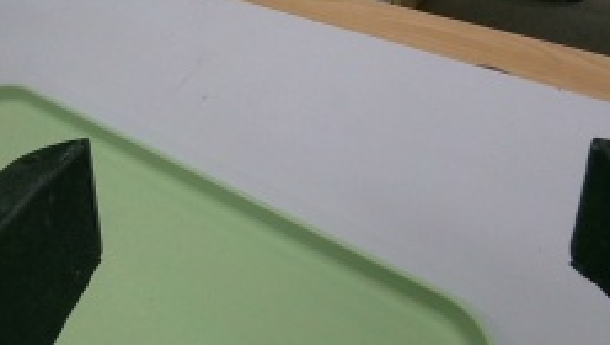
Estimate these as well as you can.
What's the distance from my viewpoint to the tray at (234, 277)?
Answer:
0.265 m
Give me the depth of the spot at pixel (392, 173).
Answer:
0.315 m
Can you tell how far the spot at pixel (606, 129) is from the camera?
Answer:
0.337 m
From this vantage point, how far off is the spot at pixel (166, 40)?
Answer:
0.432 m
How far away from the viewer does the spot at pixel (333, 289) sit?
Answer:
0.259 m
